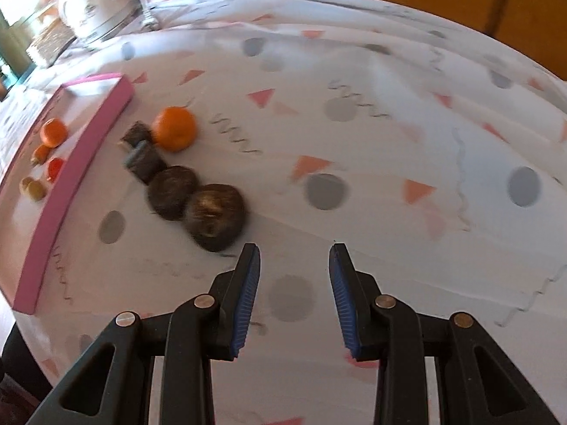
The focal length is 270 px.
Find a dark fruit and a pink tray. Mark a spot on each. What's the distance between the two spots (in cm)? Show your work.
Dark fruit: pixel (216, 210), depth: about 17.0 cm
Pink tray: pixel (94, 99), depth: about 28.7 cm
Difference across the image: about 27.0 cm
Depth difference = 28.7 - 17.0 = 11.7 cm
Total distance = sqrt(difference across the image^2 + depth difference^2) = sqrt(27.0^2 + 11.7^2) = 29.4 cm
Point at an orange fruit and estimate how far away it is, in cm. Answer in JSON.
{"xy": [173, 128], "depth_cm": 20.7}
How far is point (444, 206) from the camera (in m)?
0.179
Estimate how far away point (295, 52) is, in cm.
26.8
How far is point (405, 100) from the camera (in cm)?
21.6
